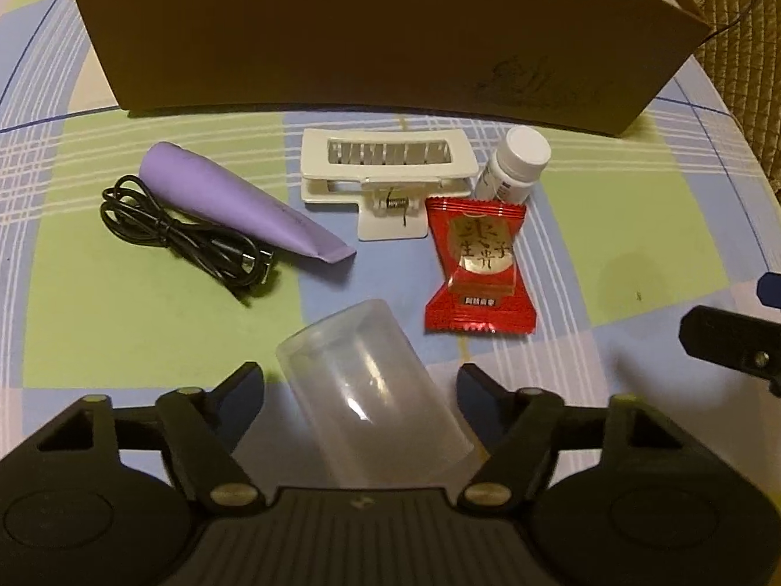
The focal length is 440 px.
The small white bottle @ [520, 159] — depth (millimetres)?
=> 187 mm
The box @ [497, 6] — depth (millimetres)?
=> 172 mm
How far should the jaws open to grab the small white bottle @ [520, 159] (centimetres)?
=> 2.5 cm
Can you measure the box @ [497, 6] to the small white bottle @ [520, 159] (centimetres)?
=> 7.5 cm
